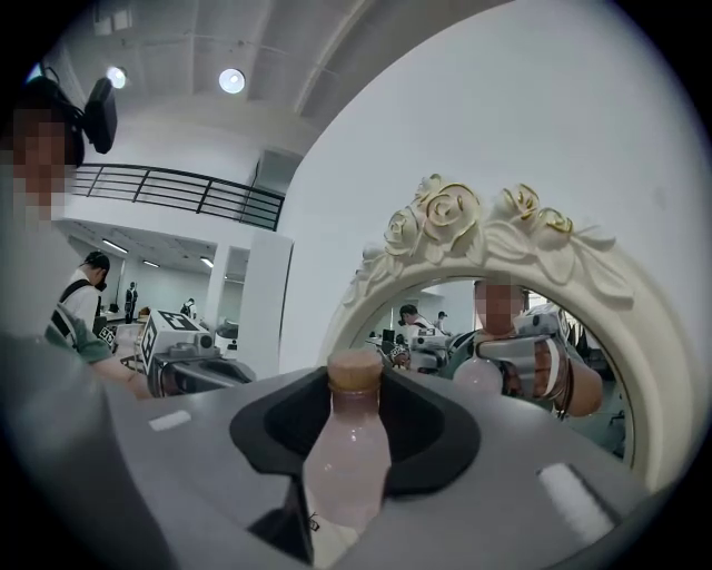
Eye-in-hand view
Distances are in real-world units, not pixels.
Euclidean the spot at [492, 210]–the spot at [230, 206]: 163.4 in.
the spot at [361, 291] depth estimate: 9.3 in.
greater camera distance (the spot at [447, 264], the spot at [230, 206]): The spot at [230, 206].
